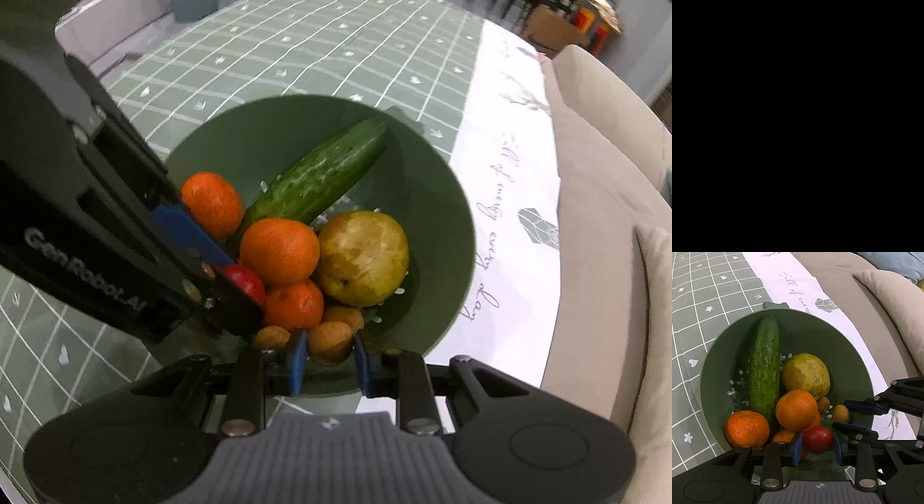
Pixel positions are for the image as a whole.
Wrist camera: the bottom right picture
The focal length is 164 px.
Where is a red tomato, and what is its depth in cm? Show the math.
Location: (817, 438)
Edge pixels: (817, 426), (817, 453)
Size in the image = 453 - 426 = 27 px
Real size ~ 2.5 cm
Depth = focal length * real size / size in the image = 164 * 2.5 / 27 = 15.2 cm
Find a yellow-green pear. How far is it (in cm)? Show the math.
Location: (807, 375)
Edge pixels: (783, 367), (830, 383)
Size in the image = sqrt((830 - 783)**2 + (383 - 367)**2) = 50 px
Real size ~ 6.3 cm
Depth = focal length * real size / size in the image = 164 * 6.3 / 50 = 20.7 cm
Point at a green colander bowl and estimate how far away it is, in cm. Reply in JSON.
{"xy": [735, 342], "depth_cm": 16.2}
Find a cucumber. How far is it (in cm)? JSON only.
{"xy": [765, 368], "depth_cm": 16.5}
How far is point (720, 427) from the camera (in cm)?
13.0
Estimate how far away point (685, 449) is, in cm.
14.8
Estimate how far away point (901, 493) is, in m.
0.049
